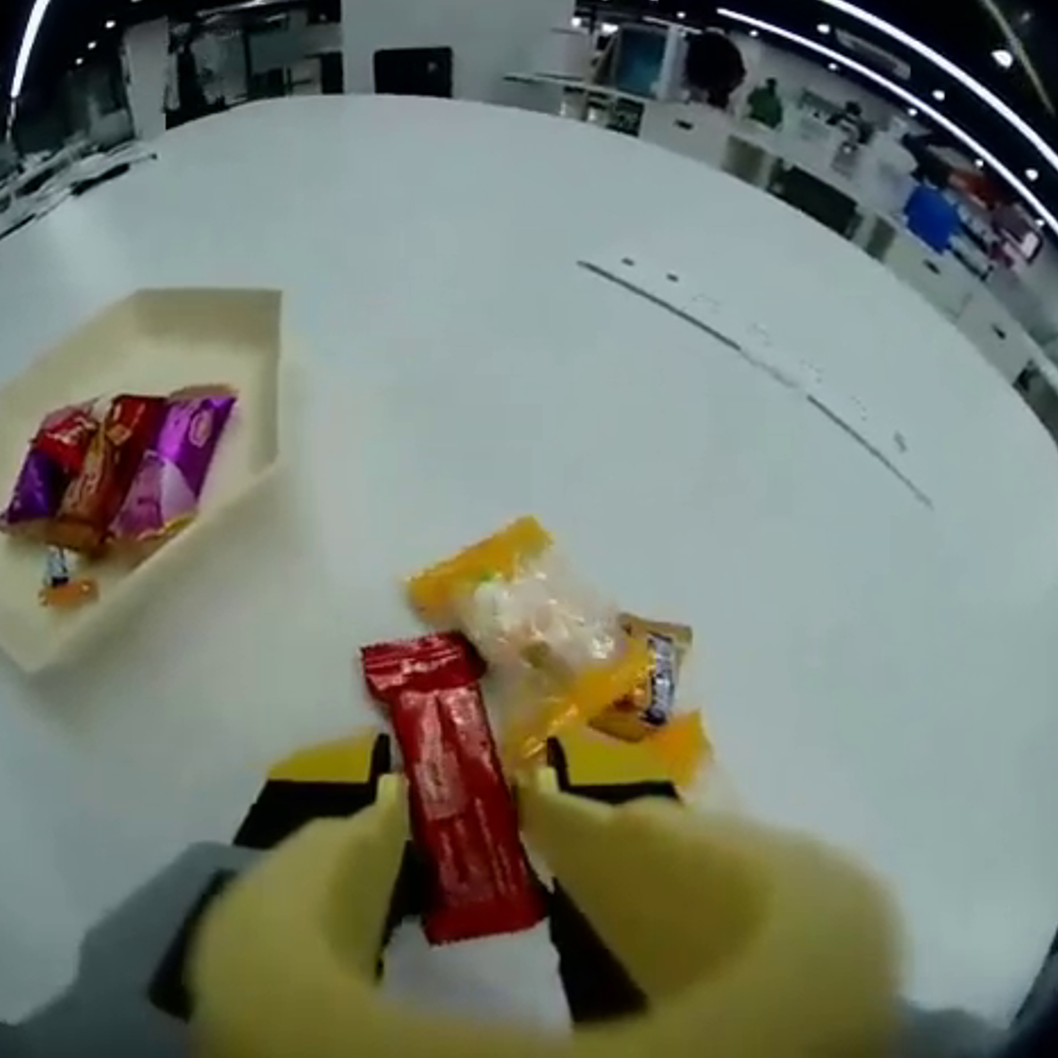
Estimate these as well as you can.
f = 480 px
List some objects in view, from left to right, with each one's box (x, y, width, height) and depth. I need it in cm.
1. brown candy bar: [45, 395, 121, 159], 14.6 cm
2. purple candy packet: [111, 391, 125, 152], 15.1 cm
3. yellow clear snack packet: [406, 518, 246, 243], 14.3 cm
4. yellow clear snack packet: [590, 613, 102, 127], 12.7 cm

